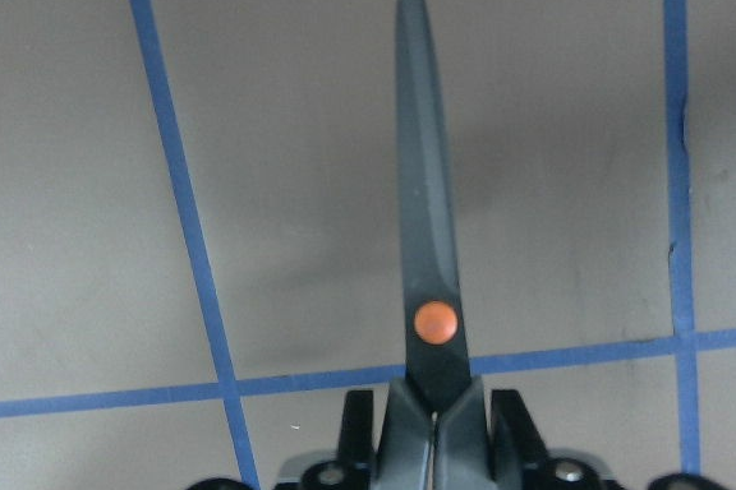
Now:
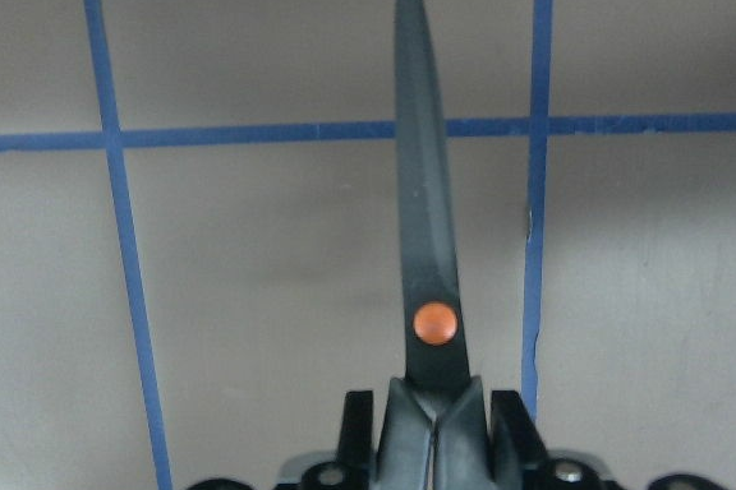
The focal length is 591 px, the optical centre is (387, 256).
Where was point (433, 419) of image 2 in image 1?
moved
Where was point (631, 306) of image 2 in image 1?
out of view
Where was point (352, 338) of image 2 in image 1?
hidden
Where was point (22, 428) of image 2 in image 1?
[47, 311]
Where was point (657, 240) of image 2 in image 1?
out of view
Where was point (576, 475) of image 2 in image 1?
on the gripper
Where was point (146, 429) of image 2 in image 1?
[194, 295]
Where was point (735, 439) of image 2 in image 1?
out of view
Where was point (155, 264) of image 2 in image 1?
[186, 71]
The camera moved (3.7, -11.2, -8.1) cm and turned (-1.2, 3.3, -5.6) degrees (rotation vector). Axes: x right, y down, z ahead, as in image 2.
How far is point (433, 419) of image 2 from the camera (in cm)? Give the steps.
In image 1: it moved, so can't triangulate
Depth by eye ≈ 14.3 cm
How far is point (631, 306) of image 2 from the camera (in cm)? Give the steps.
In image 1: out of view, so can't triangulate
Depth by eye ≈ 35.2 cm
